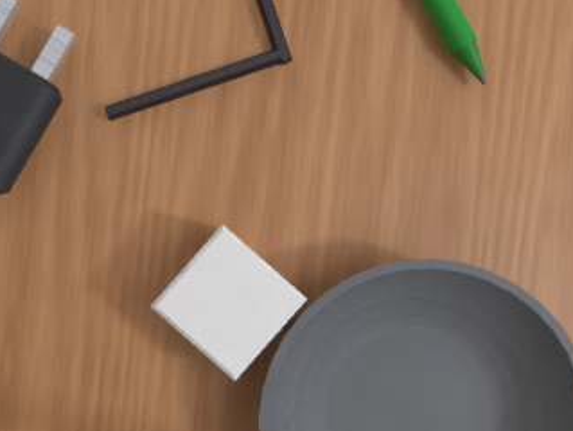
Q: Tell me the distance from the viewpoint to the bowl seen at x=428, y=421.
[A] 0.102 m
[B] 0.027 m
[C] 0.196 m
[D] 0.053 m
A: [C]
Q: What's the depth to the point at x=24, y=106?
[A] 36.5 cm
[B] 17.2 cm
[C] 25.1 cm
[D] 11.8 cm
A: [B]
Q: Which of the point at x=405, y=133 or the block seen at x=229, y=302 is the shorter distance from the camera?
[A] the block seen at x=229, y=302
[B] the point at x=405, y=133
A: [A]
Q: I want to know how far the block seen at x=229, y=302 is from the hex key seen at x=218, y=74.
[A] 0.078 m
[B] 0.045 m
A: [A]
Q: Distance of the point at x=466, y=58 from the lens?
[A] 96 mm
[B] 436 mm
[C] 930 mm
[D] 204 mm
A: [D]
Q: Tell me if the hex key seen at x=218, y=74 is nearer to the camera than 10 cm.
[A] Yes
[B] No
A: [B]
